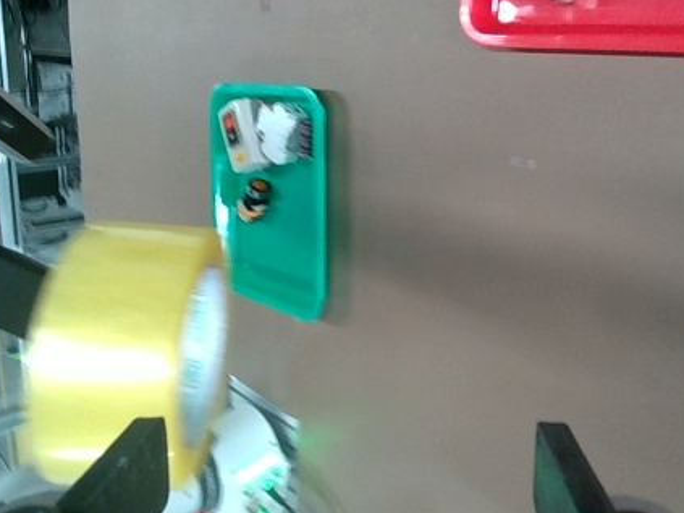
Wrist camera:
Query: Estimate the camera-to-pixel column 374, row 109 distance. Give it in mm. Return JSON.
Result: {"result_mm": 791}
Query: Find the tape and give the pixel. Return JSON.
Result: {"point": [126, 351]}
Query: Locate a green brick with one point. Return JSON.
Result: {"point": null}
